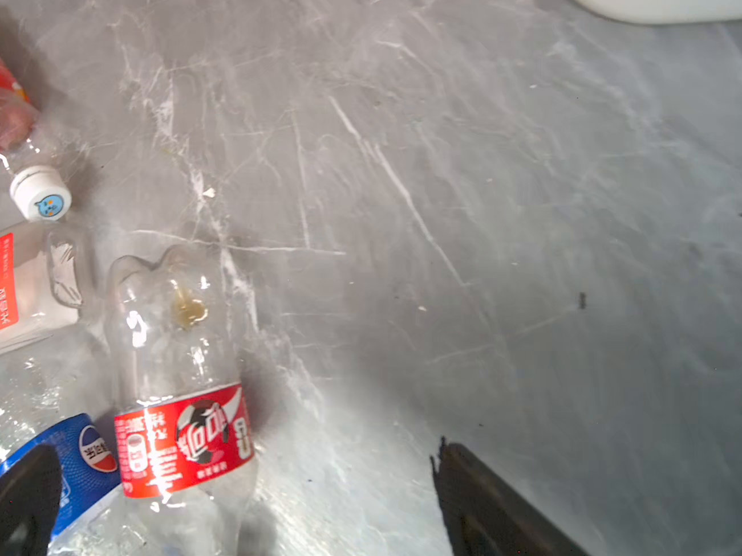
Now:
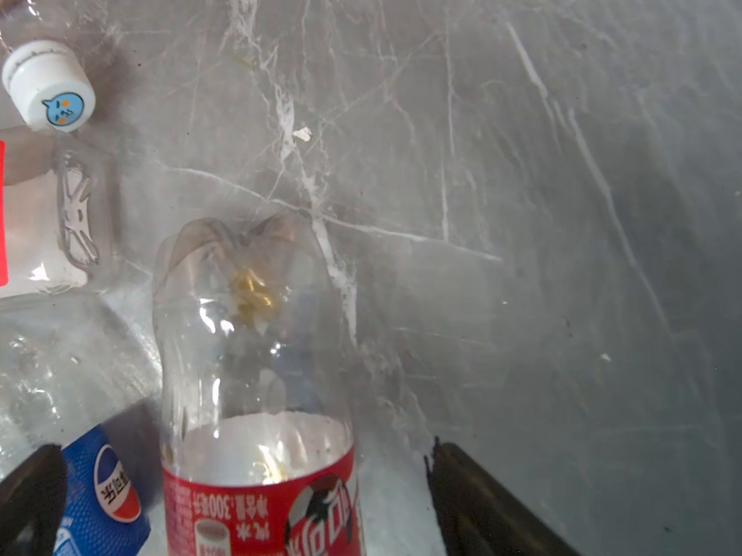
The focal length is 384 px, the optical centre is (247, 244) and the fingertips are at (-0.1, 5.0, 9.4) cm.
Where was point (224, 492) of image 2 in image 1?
[140, 414]
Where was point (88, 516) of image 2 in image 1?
[74, 464]
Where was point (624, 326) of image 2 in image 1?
[431, 284]
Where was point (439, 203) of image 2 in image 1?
[301, 223]
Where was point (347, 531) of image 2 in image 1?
[224, 435]
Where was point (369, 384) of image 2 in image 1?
[269, 357]
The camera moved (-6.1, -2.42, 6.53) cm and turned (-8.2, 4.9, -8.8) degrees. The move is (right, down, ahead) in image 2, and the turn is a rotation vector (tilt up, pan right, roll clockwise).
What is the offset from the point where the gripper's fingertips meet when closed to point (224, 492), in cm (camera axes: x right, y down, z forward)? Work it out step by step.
In image 1: (140, 414)
Lens distortion: small
Corrected for the turn = (140, 414) rotated by (8.2, -4.9, 8.8) degrees = (89, 336)
Parallax in y = 336 − 492 = -156 px
Pixels from centre = 336 − 244 = 92 px
Depth = (focal length × move down − pixels from centre × move ahead) ÷ parallax = (384 × (-2.42) − 92 × 6.53) ÷ (-156) = (-929.28 − 600.76) ÷ (-156) = -1530.04 ÷ (-156) = 9.8 cm
Right of the camera ≈ -0.6 cm
Down from the camera ≈ 5.9 cm
From the fingertips = (right, down, depth) − fingertips = (-0.6, 5.9, 9.8) − (-0.1, 5.0, 9.4) = (-0.5, 0.9, 0.4) cm
Would closing now pinch that exact spot? yes
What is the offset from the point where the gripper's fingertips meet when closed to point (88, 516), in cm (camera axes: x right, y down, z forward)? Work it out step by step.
In image 1: (74, 464)
Lens distortion: small
Corrected for the turn = (74, 464) rotated by (8.2, -4.9, 8.8) degrees = (18, 374)
Parallax in y = 374 − 516 = -142 px
Pixels from centre = 374 − 244 = 130 px
Depth = (focal length × move down − pixels from centre × move ahead) ÷ parallax = (384 × (-2.42) − 130 × 6.53) ÷ (-142) = (-929.28 − 848.9) ÷ (-142) = -1778.18 ÷ (-142) = 12.5 cm
Right of the camera ≈ -5.2 cm
Down from the camera ≈ 8.3 cm
From the fingertips = (right, down, depth) − fingertips = (-5.2, 8.3, 12.5) − (-0.1, 5.0, 9.4) = (-5.1, 3.3, 3.1) cm
Would closing now pinch that exact spot? no
